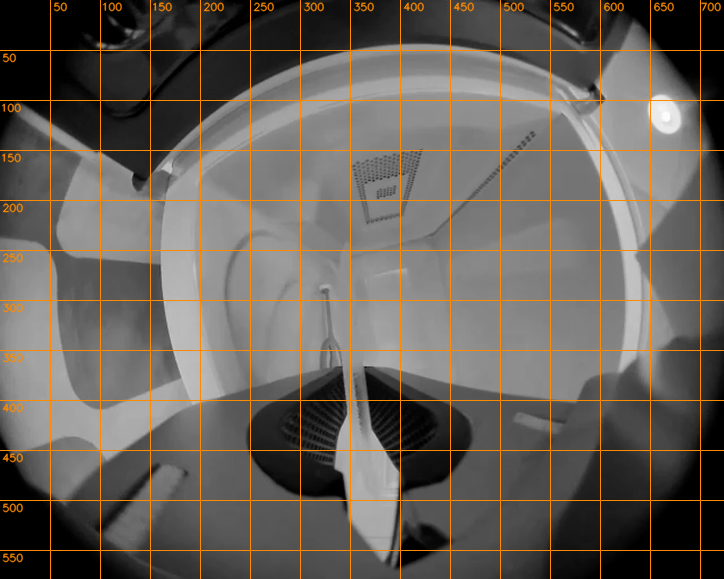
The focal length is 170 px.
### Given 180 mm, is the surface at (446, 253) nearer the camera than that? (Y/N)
N

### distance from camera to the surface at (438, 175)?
127 mm

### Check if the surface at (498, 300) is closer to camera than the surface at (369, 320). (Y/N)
Y

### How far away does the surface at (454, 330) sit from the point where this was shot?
278 mm

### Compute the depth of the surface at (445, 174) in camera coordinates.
124 mm

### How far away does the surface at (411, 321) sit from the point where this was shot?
306 mm

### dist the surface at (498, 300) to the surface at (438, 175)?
146 mm

